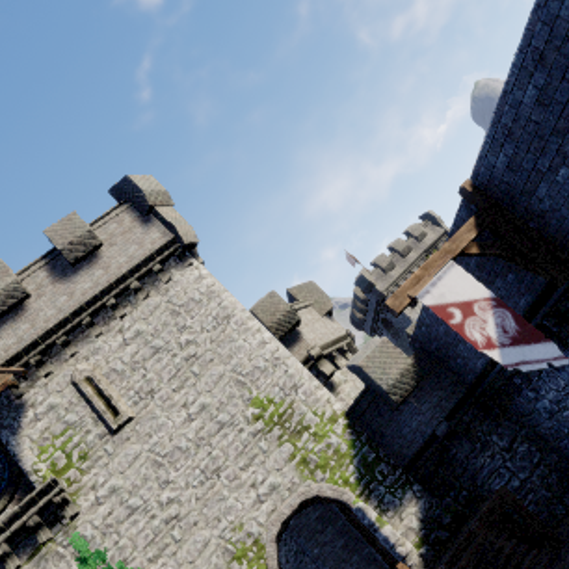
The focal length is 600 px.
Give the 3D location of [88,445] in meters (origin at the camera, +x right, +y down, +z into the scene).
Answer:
(-6.16, 4.97, 21.22)

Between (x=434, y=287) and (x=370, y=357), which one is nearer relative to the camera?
(x=434, y=287)

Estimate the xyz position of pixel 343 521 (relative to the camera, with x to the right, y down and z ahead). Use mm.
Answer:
(2690, 9749, 26776)

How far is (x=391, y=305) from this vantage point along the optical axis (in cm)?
1133

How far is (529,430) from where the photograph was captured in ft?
64.5

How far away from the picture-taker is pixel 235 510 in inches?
791

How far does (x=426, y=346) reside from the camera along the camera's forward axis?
20320 mm

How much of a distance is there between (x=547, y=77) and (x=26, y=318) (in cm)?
1970

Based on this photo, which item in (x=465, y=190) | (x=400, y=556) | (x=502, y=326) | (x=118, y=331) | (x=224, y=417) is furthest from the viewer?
(x=118, y=331)

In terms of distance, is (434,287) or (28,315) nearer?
(434,287)

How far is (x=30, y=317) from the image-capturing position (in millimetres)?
22823

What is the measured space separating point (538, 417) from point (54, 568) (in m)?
15.1

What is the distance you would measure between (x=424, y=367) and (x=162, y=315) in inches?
382

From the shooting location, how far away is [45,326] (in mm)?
22640

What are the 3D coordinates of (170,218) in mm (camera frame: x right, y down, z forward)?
(-4394, -2791, 24185)

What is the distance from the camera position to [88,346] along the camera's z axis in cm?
2265

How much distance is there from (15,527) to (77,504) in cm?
166

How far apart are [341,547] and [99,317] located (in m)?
13.8

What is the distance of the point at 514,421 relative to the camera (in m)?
19.8

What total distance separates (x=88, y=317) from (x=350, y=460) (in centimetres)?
1053

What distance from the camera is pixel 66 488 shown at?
20.7m

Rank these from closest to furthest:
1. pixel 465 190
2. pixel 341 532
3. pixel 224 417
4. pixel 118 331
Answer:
1. pixel 465 190
2. pixel 224 417
3. pixel 118 331
4. pixel 341 532

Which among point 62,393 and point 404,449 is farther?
point 62,393
